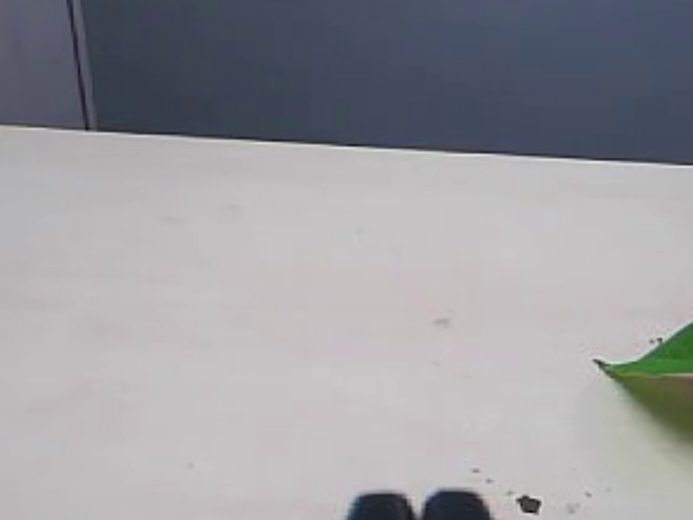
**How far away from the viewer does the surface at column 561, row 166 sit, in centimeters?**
Roughly 68.7 centimeters

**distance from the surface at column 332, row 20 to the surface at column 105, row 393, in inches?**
Roughly 17.2 inches

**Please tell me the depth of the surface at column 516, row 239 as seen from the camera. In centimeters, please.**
Roughly 60.3 centimeters

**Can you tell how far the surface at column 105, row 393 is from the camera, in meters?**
Roughly 0.481 meters

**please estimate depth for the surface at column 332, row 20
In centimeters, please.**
Roughly 84.5 centimeters

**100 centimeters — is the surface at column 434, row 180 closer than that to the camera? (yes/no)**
Yes

